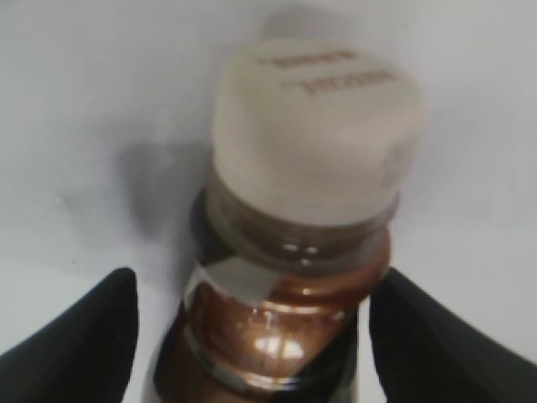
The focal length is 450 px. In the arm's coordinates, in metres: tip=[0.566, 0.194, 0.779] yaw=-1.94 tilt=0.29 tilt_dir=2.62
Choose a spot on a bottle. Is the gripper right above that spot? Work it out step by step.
Bottle: at (269, 328)
Going straight down, the gripper lands at: (257, 262)
Gap right in the image ≈ 0.004 m
Gap up in the image ≈ 0.032 m (measured in the arm's xy plane; from this camera angle, the point appears below the landing spot)
Image right, in the arm's axes = (cos(yaw), sin(yaw)) = (cos(-1.94), sin(-1.94)) = (-0.361, -0.933)
Image up, in the arm's axes = (-sin(yaw), cos(yaw)) = (0.933, -0.361)
Move = gap right × image right + gap up × image up = 0.004 × (-0.361, -0.933) + 0.032 × (0.933, -0.361) = (0.028, -0.015) m
New position = tip + move = (0.566, 0.194) + (0.028, -0.015) = (0.594, 0.179) m
Distance to move = √(0.028² + (-0.015)²) = 0.032 m
Lined up (within 0.02 m)? 0.032 ≥ 0.02, so no
